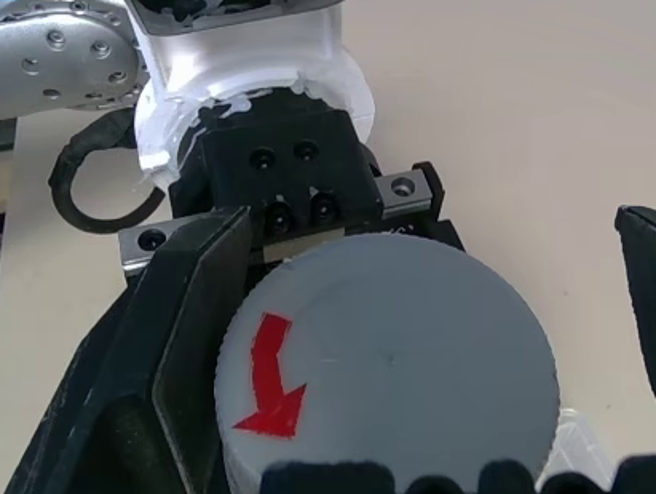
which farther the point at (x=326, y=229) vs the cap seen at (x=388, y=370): The point at (x=326, y=229).
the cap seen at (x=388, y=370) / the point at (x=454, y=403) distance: 1.1 centimetres.
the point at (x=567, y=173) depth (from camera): 41.7 centimetres.
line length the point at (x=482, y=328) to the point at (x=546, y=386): 1.3 centimetres.
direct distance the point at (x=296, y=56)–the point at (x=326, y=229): 5.6 centimetres.
